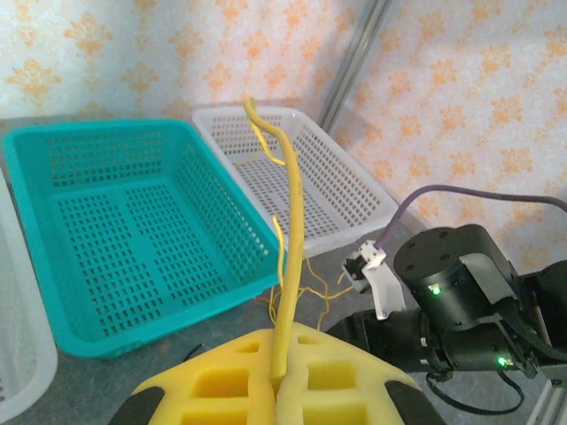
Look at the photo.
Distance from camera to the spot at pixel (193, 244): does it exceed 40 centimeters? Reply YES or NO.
YES

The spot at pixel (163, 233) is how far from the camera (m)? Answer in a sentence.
From where the picture was taken, the spot at pixel (163, 233) is about 0.539 meters away.

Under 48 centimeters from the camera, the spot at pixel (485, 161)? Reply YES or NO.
NO

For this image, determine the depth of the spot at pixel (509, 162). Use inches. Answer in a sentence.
From the viewpoint of this photo, the spot at pixel (509, 162) is 25.3 inches away.

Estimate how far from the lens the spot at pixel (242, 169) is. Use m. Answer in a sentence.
Seen from the camera, the spot at pixel (242, 169) lies at a depth of 0.714 meters.

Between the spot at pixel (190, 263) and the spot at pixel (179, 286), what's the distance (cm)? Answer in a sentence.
The spot at pixel (190, 263) and the spot at pixel (179, 286) sit about 4.3 centimeters from each other.

